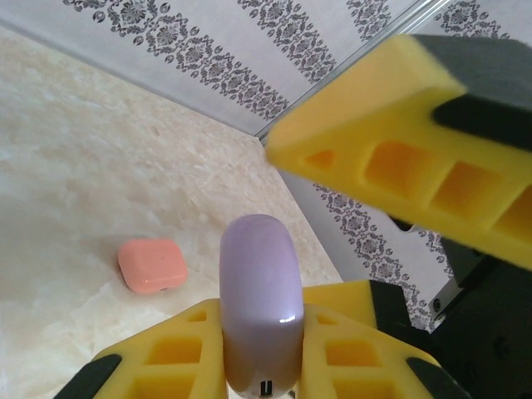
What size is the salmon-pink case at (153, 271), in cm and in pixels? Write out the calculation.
True span ≈ 4.4 cm
Opposite edges: (148, 238), (157, 291)
Span in the image = √((157 − 148)² + (291 − 238)²) = 54 px
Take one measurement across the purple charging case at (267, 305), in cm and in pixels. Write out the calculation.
True span ≈ 1.9 cm
Opposite edges: (220, 307), (303, 305)
Span in the image = √((303 − 220)² + (307 − 305)²) = 83 px
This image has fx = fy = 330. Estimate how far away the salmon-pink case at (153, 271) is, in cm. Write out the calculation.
Depth = focal length × true span / span in the image = 330 × 4.4 / 54 = 26.9 cm
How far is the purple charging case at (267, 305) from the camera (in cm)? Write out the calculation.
Depth = focal length × true span / span in the image = 330 × 1.9 / 83 = 7.6 cm
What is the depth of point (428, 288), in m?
0.66
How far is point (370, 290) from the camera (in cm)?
14.4
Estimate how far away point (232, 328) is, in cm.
7.0
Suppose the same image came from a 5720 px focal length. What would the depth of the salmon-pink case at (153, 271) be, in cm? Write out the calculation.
Depth = focal length × true span / span in the image = 5720 × 4.4 / 54 = 466.1 cm
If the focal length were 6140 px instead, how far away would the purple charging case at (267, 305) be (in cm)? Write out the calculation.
Depth = focal length × true span / span in the image = 6140 × 1.9 / 83 = 140.6 cm
